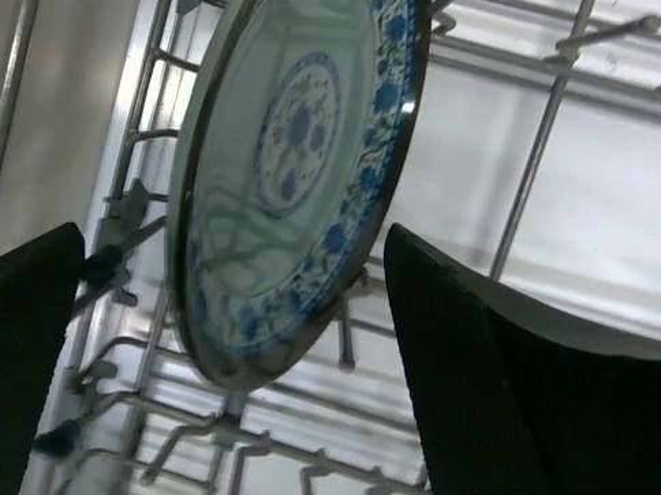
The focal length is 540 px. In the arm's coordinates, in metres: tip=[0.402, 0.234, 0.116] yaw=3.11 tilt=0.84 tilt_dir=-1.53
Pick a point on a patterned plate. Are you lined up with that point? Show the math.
Patterned plate: pixel (292, 147)
Going straight down, the gripper lands at: (229, 232)
Gap right in the picture ≈ 0.017 m
Gap up in the picture ≈ 0.024 m
Picture right, in the arm's axes = (cos(yaw), sin(yaw)) = (cos(3.11), sin(3.11)) = (-1.000, 0.032)
Picture up, in the arm's axes = (-sin(yaw), cos(yaw)) = (-0.032, -1.000)
Move = gap right × picture right + gap up × picture up = 0.017 × (-1.000, 0.032) + 0.024 × (-0.032, -1.000) = (-0.018, -0.023) m
New position = tip + move = (0.402, 0.234) + (-0.018, -0.023) = (0.384, 0.211) m
Distance to move = √((-0.018)² + (-0.023)²) = 0.029 m
Lined up (within 0.02 m)? 0.029 ≥ 0.02, so no
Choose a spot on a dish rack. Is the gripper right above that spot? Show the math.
Dish rack: pixel (171, 434)
Going straight down, the gripper lands at: (229, 232)
Gap right in the picture ≈ -0.040 m
Gap up in the picture ≈ -0.111 m
Picture right, in the arm's axes = (cos(yaw), sin(yaw)) = (cos(3.11), sin(3.11)) = (-1.000, 0.032)
Picture up, in the arm's axes = (-sin(yaw), cos(yaw)) = (-0.032, -1.000)
Move = gap right × picture right + gap up × picture up = -0.040 × (-1.000, 0.032) + (-0.111) × (-0.032, -1.000) = (0.044, 0.110) m
New position = tip + move = (0.402, 0.234) + (0.044, 0.110) = (0.446, 0.344) m
Distance to move = √(0.044² + 0.110²) = 0.118 m
Lined up (within 0.02 m)? 0.118 ≥ 0.02, so no
